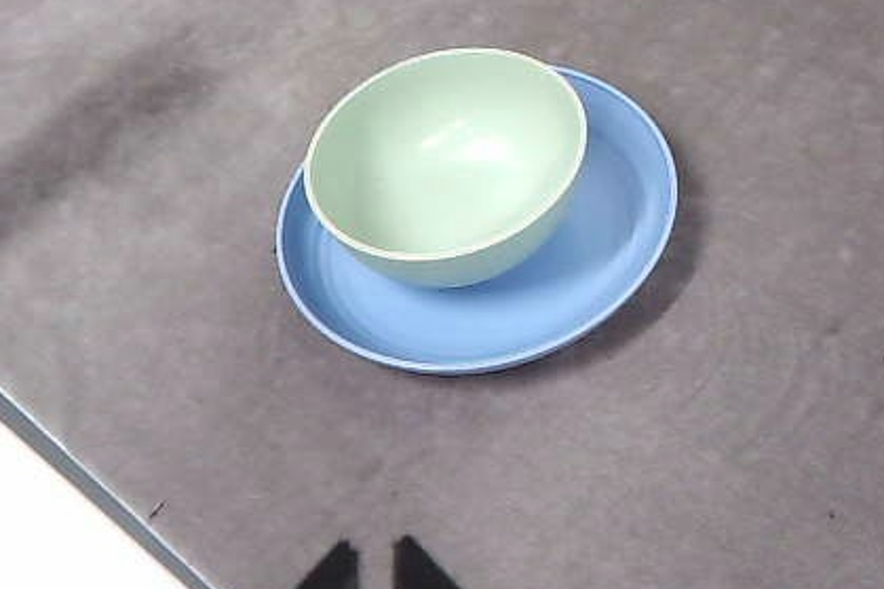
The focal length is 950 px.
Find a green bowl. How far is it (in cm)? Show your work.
Position in the image: (442, 172)
Opposite edges: (358, 256), (546, 67)
Size in the image = √((546 - 358)² + (256 - 67)²) = 267 px
True size ≈ 13.2 cm
Distance from the camera = focal length · true size / size in the image = 950 · 13.2 / 267 = 47.0 cm
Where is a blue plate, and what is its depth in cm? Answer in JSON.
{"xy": [496, 324], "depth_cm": 44.8}
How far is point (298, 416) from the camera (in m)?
0.46
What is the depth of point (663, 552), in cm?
37.8
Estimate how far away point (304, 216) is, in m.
0.51
